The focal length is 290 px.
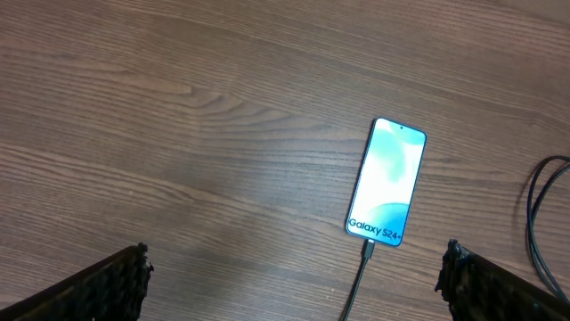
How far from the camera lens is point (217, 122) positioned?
0.368 metres

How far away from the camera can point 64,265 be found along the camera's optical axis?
1.076 feet

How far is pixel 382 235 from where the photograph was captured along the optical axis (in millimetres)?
365

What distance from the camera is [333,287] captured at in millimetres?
359

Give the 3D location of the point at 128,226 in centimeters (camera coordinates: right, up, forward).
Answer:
(-18.6, -7.8, 34.1)

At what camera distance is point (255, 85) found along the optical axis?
379 mm

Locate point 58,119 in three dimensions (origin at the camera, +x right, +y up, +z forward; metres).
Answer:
(-0.275, 0.050, 0.347)

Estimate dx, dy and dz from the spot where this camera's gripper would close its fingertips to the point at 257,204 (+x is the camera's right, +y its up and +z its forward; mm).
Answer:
(-34, -20, 265)

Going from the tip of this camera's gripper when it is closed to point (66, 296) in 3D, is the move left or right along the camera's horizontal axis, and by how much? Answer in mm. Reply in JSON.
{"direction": "left", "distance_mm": 48}

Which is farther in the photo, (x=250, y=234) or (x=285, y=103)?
(x=285, y=103)

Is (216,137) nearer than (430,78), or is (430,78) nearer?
(216,137)

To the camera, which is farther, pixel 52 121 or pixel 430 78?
pixel 430 78

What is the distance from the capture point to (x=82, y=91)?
354 mm

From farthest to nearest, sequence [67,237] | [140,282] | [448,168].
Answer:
[448,168] → [67,237] → [140,282]

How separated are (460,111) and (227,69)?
1.079 feet

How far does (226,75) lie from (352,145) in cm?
18.9

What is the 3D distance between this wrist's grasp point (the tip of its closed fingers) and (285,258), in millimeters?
275

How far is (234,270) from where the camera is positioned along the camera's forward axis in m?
0.348

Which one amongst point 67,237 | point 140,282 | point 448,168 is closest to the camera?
point 140,282

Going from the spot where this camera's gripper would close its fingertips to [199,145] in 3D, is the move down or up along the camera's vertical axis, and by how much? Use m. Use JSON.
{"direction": "up", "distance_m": 0.053}

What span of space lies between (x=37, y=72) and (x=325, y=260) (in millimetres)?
423

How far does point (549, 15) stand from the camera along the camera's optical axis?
1.460 ft

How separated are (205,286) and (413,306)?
0.863 ft

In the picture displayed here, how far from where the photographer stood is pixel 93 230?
1.102 ft

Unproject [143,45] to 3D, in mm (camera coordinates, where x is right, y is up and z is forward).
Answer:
(-183, 149, 370)

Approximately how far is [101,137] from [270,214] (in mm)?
227

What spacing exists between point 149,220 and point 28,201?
13.7 centimetres
